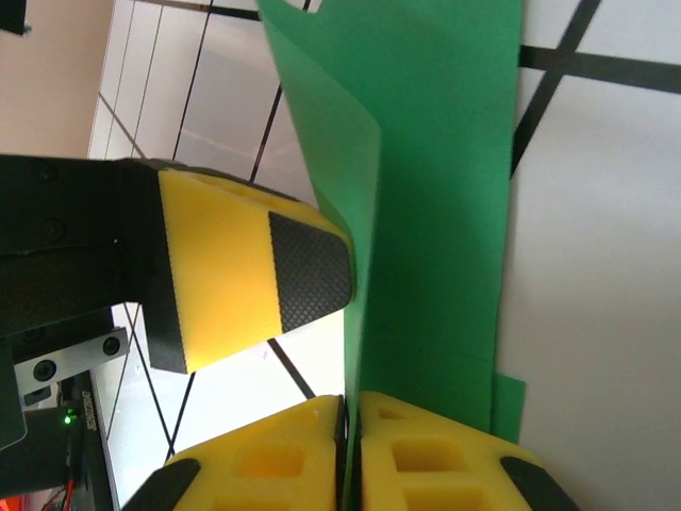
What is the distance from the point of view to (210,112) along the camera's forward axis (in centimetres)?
20.4

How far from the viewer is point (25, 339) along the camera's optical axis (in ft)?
0.37

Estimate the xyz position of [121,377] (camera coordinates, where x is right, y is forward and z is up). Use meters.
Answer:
(-0.154, 0.295, -0.083)

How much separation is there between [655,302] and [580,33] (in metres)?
0.05

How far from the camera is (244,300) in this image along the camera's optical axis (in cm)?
10.6

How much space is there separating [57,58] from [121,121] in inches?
7.09

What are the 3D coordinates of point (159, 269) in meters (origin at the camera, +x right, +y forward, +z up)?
(-0.051, 0.119, -0.003)

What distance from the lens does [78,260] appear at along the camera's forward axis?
0.12 metres

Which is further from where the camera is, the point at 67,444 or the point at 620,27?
the point at 67,444

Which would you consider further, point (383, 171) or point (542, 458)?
point (383, 171)

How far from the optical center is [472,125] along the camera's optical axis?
8.7cm

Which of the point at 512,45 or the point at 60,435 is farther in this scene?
the point at 60,435

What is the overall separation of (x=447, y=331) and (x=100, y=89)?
50.6cm

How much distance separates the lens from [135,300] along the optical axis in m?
0.13

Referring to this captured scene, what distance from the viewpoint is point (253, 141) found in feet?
0.55

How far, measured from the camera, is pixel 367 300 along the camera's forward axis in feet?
0.35

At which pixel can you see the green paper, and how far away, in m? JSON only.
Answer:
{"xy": [447, 192], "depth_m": 0.091}

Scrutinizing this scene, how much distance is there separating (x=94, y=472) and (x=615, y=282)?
0.36 m
